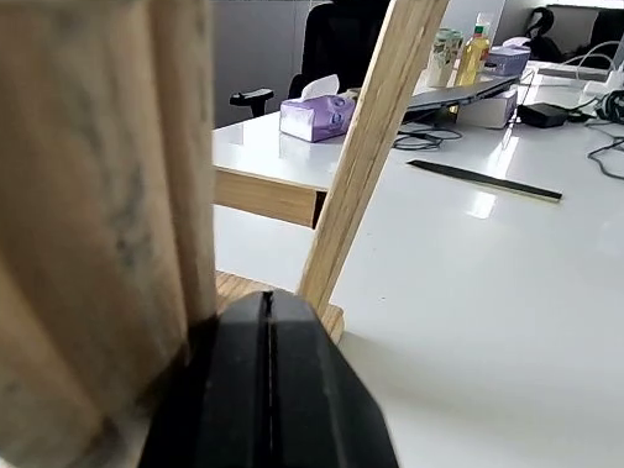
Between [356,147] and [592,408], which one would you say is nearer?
[356,147]

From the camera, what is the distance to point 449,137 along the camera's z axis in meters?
0.795

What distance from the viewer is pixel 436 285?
0.376 metres

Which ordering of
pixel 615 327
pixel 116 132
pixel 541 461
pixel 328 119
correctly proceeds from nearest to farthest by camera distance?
pixel 116 132, pixel 541 461, pixel 615 327, pixel 328 119

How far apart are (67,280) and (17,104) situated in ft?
0.082

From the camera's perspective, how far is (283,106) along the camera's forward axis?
2.561ft

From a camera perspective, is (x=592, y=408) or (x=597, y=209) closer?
(x=592, y=408)

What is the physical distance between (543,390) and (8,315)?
0.325 m

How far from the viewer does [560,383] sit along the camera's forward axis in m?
0.282

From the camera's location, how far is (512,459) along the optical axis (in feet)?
0.745

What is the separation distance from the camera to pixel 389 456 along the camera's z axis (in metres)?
0.057

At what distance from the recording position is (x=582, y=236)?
0.478 m

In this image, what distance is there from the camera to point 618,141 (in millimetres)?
821

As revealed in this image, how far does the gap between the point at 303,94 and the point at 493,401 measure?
0.643 m

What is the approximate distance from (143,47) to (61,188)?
22 mm

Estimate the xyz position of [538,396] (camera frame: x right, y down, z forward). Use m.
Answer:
(0.160, 0.116, 0.270)

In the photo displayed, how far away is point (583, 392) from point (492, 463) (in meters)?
0.104

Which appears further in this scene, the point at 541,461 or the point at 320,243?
the point at 541,461

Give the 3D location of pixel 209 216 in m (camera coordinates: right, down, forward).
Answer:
(-0.020, -0.003, 0.072)

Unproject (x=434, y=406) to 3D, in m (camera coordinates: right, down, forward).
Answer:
(0.085, 0.120, 0.256)

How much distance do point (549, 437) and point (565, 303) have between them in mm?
161

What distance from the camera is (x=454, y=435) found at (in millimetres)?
238

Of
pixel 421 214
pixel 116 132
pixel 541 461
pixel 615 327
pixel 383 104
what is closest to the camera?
pixel 116 132
